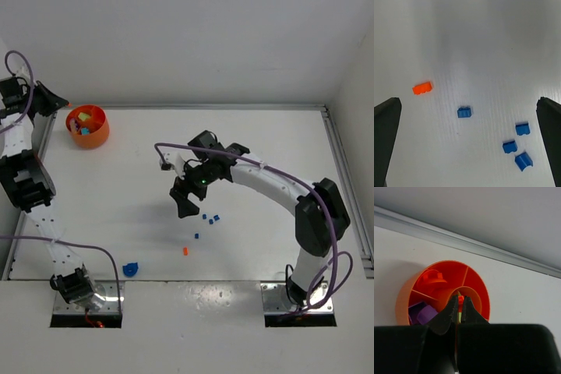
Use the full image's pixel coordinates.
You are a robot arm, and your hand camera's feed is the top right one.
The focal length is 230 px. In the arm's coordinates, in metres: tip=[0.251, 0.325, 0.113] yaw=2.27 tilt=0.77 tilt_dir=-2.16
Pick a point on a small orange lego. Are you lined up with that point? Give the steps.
Small orange lego: pixel (421, 88)
Spot straight below the gripper: (497, 74)
Gap right in the image ≈ -0.096 m
Gap up in the image ≈ -0.020 m
Image right, in the arm's axes = (cos(yaw), sin(yaw)) = (cos(2.27), sin(2.27)) = (-0.644, 0.765)
Image up, in the arm's axes = (-sin(yaw), cos(yaw)) = (-0.765, -0.644)
Move = gap right × image right + gap up × image up = -0.096 × (-0.644, 0.765) + (-0.020) × (-0.765, -0.644) = (0.077, -0.061) m
Goal = tip + move = (0.251, 0.325) + (0.077, -0.061) = (0.328, 0.264) m
Length of the move = √(0.077² + (-0.061)²) = 0.098 m
Lined up (within 0.02 m)? 0.098 ≥ 0.02, so no
